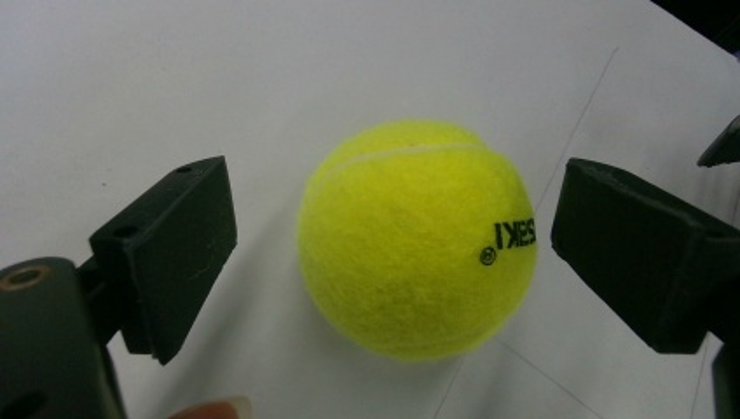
Which of these two is further from the camera: the surface at (318, 35), the surface at (428, 208)? Answer in a sentence. Between the surface at (318, 35) and the surface at (428, 208), the more distant from the lens is the surface at (318, 35).
Estimate, in the real 3D scene, the distance from the surface at (428, 208) to the surface at (573, 144). Answer in a sentence. The straight-line distance between the surface at (428, 208) and the surface at (573, 144) is 0.141 m.
What's the depth to the surface at (81, 351)? Answer in a sentence. The camera sees the surface at (81, 351) at a depth of 0.049 m.
How far is the surface at (81, 351) from the surface at (507, 201)? Answer in a sentence. The surface at (507, 201) lies at a distance from the surface at (81, 351) of about 0.080 m.
Can you see whether the surface at (507, 201) or the surface at (573, 144) is farther from the camera? Answer in a sentence. Looking at the surface at (507, 201) and the surface at (573, 144), the one further back is the surface at (573, 144).
The surface at (105, 63) — depth? Answer in a sentence. Along the camera's viewing axis, the surface at (105, 63) is 0.140 m out.
How far does the surface at (159, 105) lie from the point of view of this shot? Answer in a sentence. The range from the camera to the surface at (159, 105) is 0.139 m.
what is distance between the surface at (159, 105) and the surface at (105, 63)
Answer in a sentence. A string stretched from the surface at (159, 105) to the surface at (105, 63) would measure 0.026 m.
